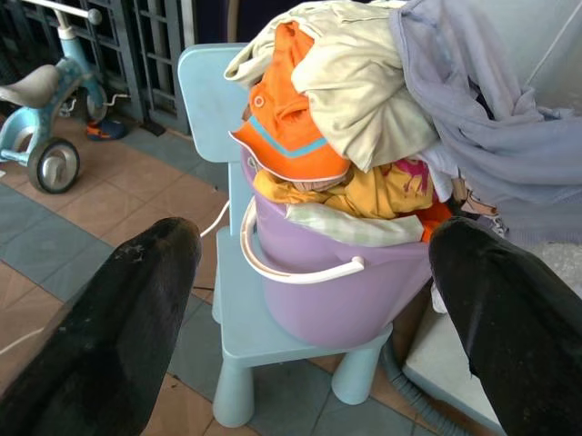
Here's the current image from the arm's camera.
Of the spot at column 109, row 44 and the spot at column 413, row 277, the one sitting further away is the spot at column 109, row 44.
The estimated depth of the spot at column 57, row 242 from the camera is 103.2 centimeters.
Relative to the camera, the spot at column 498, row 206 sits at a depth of 35.0 centimeters.
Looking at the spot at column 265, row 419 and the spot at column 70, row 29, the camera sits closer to the spot at column 265, row 419.
